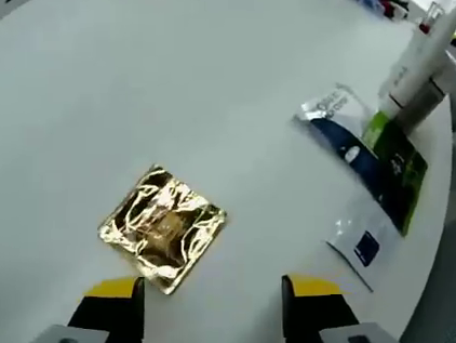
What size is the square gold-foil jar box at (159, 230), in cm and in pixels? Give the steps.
Actual size ≈ 6.2 cm
Endpoints: (132, 264), (193, 191)
Apparent size = √((193 - 132)² + (264 - 191)²) = 95 px
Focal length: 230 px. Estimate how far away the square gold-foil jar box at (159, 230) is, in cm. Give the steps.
Distance from the camera = focal length × actual size / apparent size = 230 × 6.2 / 95 = 15.0 cm
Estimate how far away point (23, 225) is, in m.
0.132
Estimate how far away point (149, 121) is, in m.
0.178
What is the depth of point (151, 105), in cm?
18.7
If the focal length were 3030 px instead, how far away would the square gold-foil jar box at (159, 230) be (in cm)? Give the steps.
Distance from the camera = focal length × actual size / apparent size = 3030 × 6.2 / 95 = 197.7 cm
